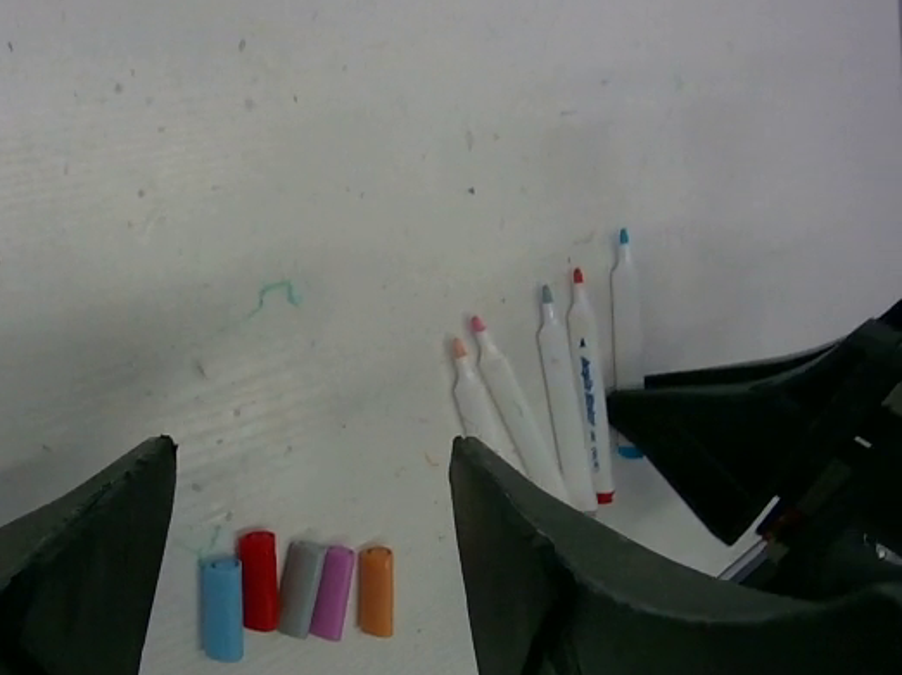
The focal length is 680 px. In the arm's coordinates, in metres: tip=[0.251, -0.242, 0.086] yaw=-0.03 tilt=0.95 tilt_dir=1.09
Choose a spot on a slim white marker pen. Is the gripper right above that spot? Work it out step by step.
Slim white marker pen: pixel (569, 434)
Where the gripper would land: (201, 407)
Offset right in the image ≈ 0.177 m
Offset up in the image ≈ -0.024 m
Image right, in the arm's axes = (cos(yaw), sin(yaw)) = (cos(-0.03), sin(-0.03)) = (1.000, -0.030)
Image up, in the arm's axes = (-sin(yaw), cos(yaw)) = (0.030, 1.000)
Move = offset right * image right + offset up * image up = 0.177 * (1.000, -0.030) + (-0.024) * (0.030, 1.000) = (0.176, -0.029) m
Target = tip + move = (0.251, -0.242) + (0.176, -0.029) = (0.427, -0.271) m
Distance to move = sqrt(0.176^2 + (-0.029)^2) = 0.178 m
Lined up (within 0.02 m)? 0.178 >= 0.02, so no
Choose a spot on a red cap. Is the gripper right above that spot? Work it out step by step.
Red cap: pixel (254, 546)
Where the gripper would land: (201, 407)
Offset right in the image ≈ 0.017 m
Offset up in the image ≈ -0.046 m
Image right, in the arm's axes = (cos(yaw), sin(yaw)) = (cos(-0.03), sin(-0.03)) = (1.000, -0.030)
Image up, in the arm's axes = (-sin(yaw), cos(yaw)) = (0.030, 1.000)
Move = offset right * image right + offset up * image up = 0.017 * (1.000, -0.030) + (-0.046) * (0.030, 1.000) = (0.016, -0.047) m
Target = tip + move = (0.251, -0.242) + (0.016, -0.047) = (0.267, -0.289) m
Distance to move = sqrt(0.016^2 + (-0.047)^2) = 0.050 m
Lined up (within 0.02 m)? 0.050 >= 0.02, so no
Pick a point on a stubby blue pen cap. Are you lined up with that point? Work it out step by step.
Stubby blue pen cap: pixel (220, 574)
Where the gripper would land: (201, 407)
Offset right in the image ≈ 0.005 m
Offset up in the image ≈ -0.053 m
Image right, in the arm's axes = (cos(yaw), sin(yaw)) = (cos(-0.03), sin(-0.03)) = (1.000, -0.030)
Image up, in the arm's axes = (-sin(yaw), cos(yaw)) = (0.030, 1.000)
Move = offset right * image right + offset up * image up = 0.005 * (1.000, -0.030) + (-0.053) * (0.030, 1.000) = (0.003, -0.053) m
Target = tip + move = (0.251, -0.242) + (0.003, -0.053) = (0.254, -0.295) m
Distance to move = sqrt(0.003^2 + (-0.053)^2) = 0.053 m
Lined up (within 0.02 m)? 0.053 >= 0.02, so no
